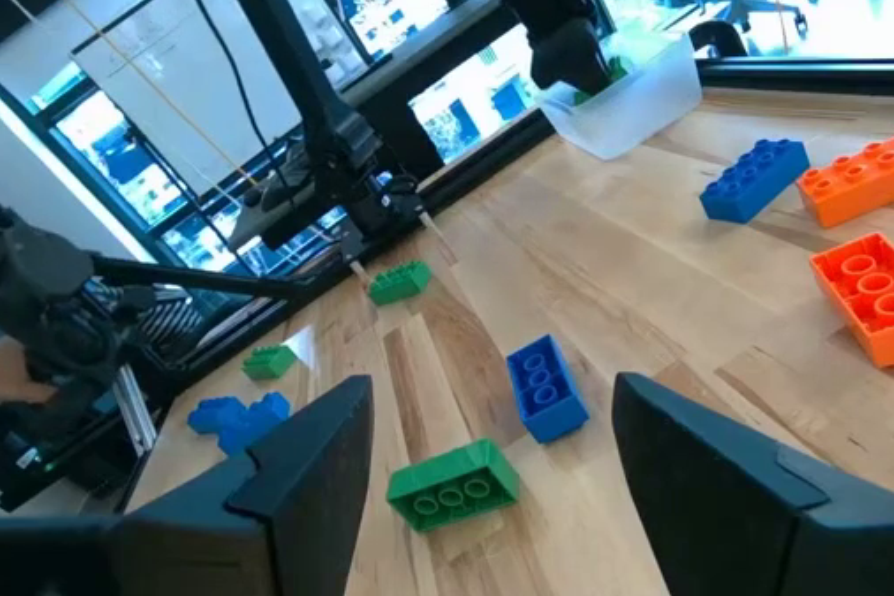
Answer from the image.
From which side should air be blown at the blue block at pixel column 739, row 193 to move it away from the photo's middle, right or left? left
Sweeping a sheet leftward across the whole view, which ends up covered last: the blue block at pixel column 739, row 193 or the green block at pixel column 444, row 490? the green block
